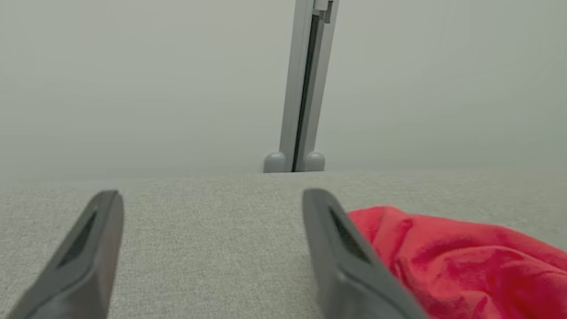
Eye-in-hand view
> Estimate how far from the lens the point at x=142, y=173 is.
31.0 in
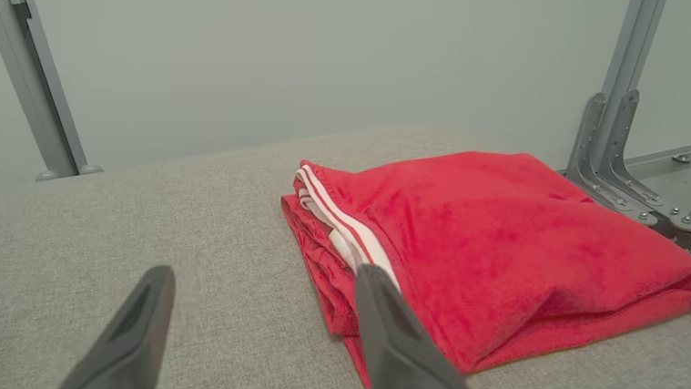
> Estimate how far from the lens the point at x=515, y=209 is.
11.4 in
